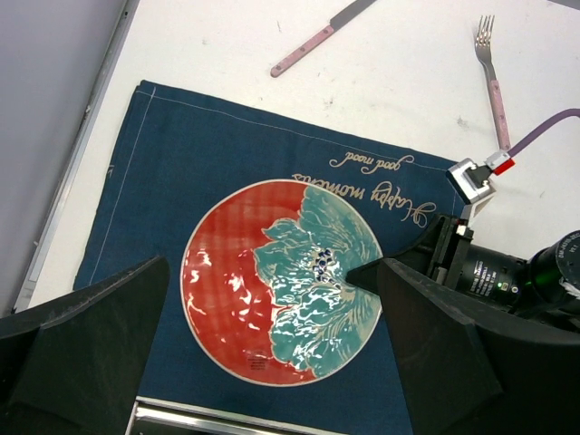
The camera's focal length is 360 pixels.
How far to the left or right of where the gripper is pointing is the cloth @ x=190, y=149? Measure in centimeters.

11.6 centimeters to the left

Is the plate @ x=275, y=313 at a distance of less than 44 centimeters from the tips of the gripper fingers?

Yes

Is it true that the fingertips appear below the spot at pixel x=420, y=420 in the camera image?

No

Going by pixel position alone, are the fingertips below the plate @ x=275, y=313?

No

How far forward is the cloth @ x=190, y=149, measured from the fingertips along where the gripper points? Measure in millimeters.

Approximately 272 millimeters

